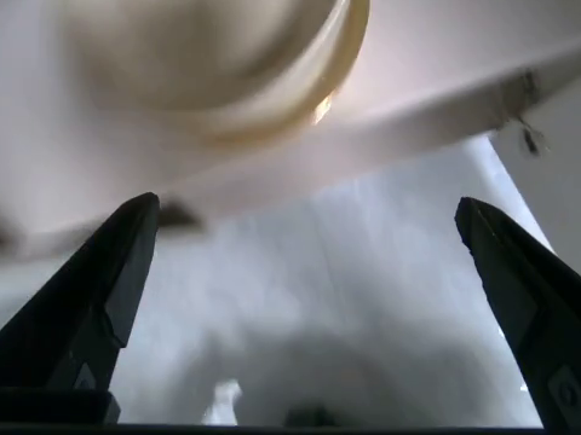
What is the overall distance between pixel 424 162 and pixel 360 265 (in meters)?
0.200

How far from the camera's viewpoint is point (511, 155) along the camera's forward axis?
452mm

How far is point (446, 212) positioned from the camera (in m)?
0.642

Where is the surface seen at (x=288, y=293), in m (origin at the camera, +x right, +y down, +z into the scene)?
(-0.003, 0.134, 0.701)

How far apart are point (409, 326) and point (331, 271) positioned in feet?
0.512

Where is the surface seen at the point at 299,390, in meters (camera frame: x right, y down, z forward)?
(0.016, 0.306, 0.696)

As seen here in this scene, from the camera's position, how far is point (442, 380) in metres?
0.641

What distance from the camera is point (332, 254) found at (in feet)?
2.243

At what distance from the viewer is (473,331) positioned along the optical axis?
630 mm

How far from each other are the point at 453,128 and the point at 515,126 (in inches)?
4.18

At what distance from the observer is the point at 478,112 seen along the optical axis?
1.665 ft

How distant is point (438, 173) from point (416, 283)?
183mm

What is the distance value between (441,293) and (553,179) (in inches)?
11.96

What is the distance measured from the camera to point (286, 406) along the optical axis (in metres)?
0.702

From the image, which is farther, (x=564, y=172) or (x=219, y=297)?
(x=219, y=297)

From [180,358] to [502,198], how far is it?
0.631m

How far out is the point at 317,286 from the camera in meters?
0.689

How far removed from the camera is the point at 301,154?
1.874 feet

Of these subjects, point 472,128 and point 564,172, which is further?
point 472,128

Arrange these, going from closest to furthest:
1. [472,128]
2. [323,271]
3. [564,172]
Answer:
[564,172], [472,128], [323,271]

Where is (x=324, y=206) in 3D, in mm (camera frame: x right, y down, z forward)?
(60, -20, 687)

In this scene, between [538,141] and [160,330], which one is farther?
[160,330]

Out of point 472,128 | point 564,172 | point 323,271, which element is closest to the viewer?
point 564,172
